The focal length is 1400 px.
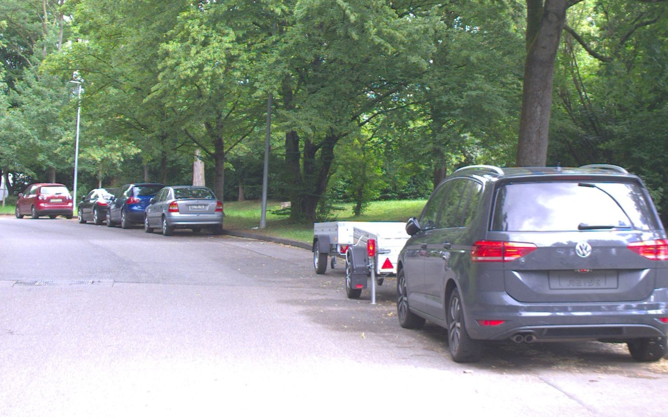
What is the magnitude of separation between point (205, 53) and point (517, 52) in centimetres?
811

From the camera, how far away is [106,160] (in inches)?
2912

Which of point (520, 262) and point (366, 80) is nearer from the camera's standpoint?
point (520, 262)

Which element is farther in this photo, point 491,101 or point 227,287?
point 491,101

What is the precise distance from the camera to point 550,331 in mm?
10803

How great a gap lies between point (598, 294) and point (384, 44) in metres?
26.8

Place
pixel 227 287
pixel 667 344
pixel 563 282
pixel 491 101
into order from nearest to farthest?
pixel 563 282 → pixel 667 344 → pixel 227 287 → pixel 491 101

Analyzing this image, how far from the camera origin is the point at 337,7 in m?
34.9

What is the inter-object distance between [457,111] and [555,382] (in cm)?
2567

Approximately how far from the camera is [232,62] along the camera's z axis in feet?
116

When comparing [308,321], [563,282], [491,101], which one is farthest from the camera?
[491,101]

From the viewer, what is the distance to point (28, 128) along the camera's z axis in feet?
240

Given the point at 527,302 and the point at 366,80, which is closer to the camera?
the point at 527,302

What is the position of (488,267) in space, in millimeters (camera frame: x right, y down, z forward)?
(1223, 463, 11118)

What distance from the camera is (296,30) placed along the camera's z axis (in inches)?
1600

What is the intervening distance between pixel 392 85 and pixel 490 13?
520 centimetres

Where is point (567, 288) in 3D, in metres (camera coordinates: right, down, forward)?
(1.82, 0.62, 10.95)

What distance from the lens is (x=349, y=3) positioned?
3441 cm

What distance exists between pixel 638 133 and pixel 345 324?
81.5ft

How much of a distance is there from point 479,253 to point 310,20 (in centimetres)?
2403

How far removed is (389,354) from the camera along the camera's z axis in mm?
12194

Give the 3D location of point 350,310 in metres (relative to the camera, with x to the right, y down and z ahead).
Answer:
(0.20, 1.19, 16.47)

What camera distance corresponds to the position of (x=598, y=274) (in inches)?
429
